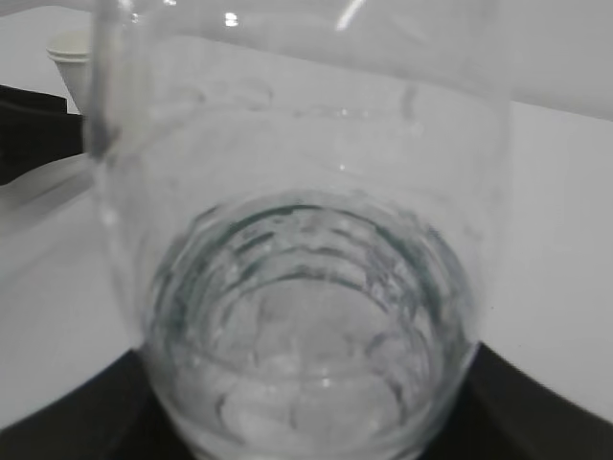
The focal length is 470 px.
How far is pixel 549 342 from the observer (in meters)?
0.235

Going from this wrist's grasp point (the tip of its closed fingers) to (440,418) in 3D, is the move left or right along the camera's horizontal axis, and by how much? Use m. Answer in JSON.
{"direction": "right", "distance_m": 0.027}

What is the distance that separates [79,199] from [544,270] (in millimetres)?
311

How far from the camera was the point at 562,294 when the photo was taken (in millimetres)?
259

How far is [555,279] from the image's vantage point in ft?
0.879

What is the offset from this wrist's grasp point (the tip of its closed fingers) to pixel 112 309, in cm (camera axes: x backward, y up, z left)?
(-13.9, -2.8, 10.7)

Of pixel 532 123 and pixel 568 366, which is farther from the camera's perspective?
pixel 532 123

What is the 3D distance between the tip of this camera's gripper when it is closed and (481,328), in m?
0.155

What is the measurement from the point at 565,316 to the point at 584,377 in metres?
0.036

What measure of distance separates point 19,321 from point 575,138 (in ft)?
1.359

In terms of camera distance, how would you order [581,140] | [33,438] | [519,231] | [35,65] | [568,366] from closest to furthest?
1. [33,438]
2. [568,366]
3. [519,231]
4. [581,140]
5. [35,65]

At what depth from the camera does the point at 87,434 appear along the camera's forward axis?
0.064 meters

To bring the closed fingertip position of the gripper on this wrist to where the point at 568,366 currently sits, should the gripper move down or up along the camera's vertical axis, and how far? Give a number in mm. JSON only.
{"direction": "down", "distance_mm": 48}

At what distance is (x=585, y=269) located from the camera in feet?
0.896

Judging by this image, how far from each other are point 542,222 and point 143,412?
294mm

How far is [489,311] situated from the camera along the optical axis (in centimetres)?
25.0

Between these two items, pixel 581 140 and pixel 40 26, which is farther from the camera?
pixel 40 26

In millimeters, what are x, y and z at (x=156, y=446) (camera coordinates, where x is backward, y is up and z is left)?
(-78, -38, 25)

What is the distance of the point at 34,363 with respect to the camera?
0.234 metres

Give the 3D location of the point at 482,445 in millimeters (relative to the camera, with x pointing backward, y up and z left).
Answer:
(-69, -34, -25)

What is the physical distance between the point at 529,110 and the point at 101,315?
385 mm

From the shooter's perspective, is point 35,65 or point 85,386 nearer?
point 85,386

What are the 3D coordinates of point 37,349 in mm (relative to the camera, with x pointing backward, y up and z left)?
(-241, -69, 138)

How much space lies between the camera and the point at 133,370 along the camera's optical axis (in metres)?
0.084

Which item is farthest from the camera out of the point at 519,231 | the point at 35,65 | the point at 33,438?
the point at 35,65

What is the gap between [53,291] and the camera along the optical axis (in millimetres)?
272

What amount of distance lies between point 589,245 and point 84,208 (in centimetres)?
33.1
